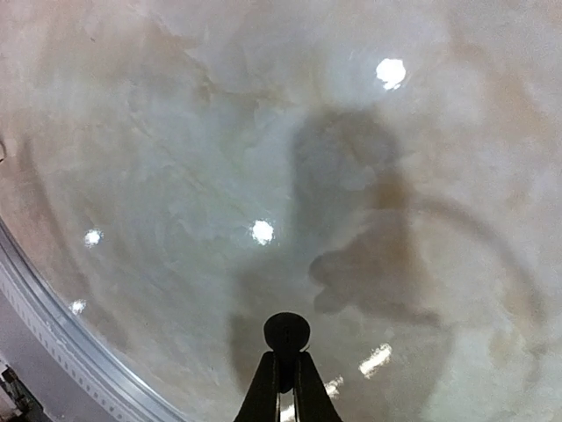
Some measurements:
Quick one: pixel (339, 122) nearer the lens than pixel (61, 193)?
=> Yes
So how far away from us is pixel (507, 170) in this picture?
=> By my estimate, pixel (507, 170) is 9 cm from the camera.
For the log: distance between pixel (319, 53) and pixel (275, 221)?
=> The estimated distance from pixel (275, 221) to pixel (319, 53) is 7 cm.
